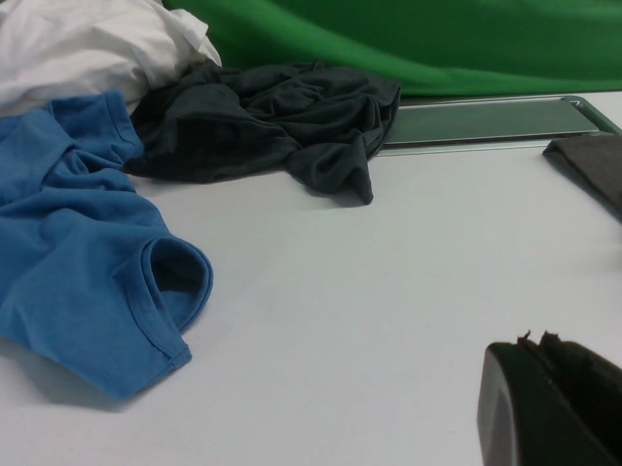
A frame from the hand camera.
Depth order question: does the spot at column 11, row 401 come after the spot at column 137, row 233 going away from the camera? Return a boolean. False
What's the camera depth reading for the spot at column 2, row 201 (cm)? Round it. 41
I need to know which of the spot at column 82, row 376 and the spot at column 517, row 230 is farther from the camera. spot at column 517, row 230
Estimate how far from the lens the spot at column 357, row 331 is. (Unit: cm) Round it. 35
